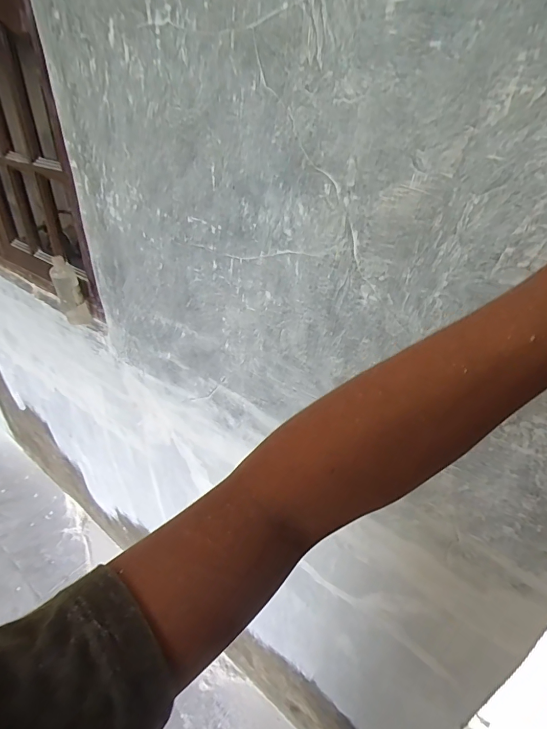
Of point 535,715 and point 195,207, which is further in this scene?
point 535,715

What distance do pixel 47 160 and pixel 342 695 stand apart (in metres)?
1.331

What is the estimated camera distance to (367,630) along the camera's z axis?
2.382 feet

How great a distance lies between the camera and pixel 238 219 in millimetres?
507

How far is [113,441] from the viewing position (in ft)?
3.844

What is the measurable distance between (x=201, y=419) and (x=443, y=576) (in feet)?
1.580

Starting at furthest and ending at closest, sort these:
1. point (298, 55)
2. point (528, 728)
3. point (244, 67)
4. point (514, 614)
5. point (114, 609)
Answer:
point (528, 728), point (514, 614), point (244, 67), point (298, 55), point (114, 609)

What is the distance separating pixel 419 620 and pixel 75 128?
3.004 ft

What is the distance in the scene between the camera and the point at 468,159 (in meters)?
0.328

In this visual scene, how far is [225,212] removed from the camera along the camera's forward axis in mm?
514

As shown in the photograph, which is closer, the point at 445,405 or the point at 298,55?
the point at 445,405

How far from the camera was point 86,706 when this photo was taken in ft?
0.586

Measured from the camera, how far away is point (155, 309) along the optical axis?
28.35 inches

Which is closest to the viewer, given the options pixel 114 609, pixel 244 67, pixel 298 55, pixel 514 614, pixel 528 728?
pixel 114 609

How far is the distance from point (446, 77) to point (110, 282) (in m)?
0.634

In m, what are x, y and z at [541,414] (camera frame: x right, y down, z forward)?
(0.245, 0.046, 0.371)

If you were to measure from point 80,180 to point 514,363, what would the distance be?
721mm

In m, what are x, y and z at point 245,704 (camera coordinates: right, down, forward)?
(-0.088, 1.069, 1.276)

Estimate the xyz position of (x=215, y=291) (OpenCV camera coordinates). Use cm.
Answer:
(-8.4, -10.8, 59.6)

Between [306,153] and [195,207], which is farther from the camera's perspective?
[195,207]

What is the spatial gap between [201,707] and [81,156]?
4.991 ft

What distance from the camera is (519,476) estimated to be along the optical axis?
0.412 m

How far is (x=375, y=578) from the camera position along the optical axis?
2.088 feet
